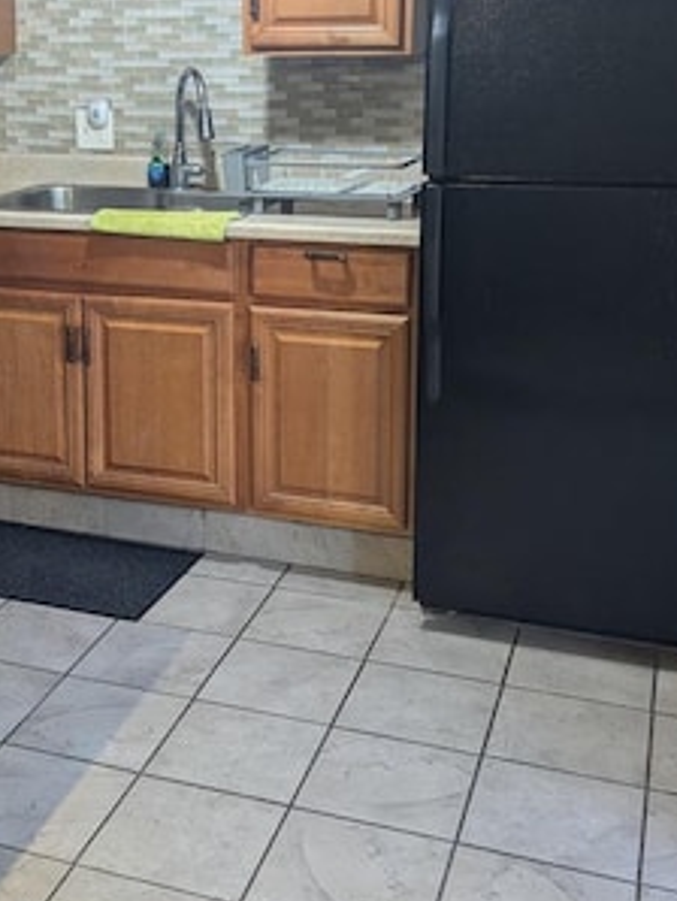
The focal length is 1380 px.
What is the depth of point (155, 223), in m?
3.445
